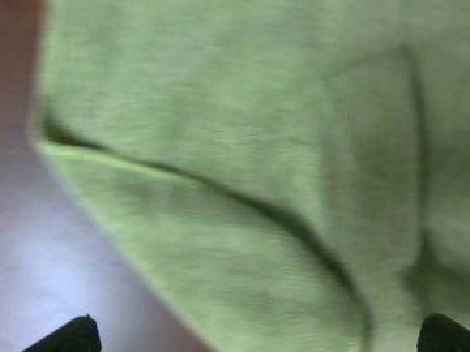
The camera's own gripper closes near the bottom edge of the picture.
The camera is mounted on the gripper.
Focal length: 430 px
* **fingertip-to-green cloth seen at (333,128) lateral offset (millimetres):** 39 right
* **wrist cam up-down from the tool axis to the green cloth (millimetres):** 14 up
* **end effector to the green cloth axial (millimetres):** 132
